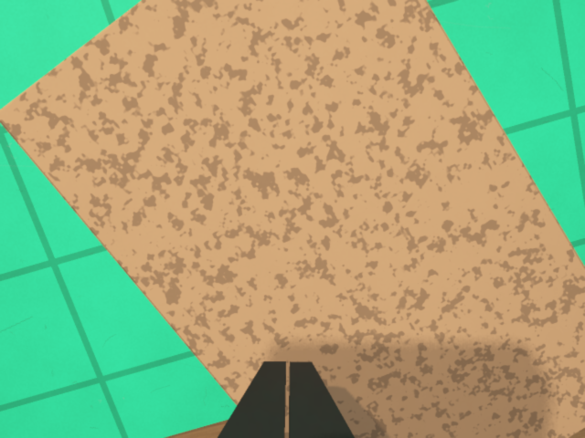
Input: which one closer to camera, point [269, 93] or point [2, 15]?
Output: point [269, 93]
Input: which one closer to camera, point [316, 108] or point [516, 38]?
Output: point [316, 108]
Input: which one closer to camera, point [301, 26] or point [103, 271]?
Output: point [301, 26]
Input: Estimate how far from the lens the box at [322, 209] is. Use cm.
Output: 12.2 centimetres
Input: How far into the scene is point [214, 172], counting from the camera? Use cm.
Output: 11.9 centimetres
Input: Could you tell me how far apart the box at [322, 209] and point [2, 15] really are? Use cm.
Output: 11.6 centimetres
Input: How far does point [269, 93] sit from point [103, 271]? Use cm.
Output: 8.8 centimetres
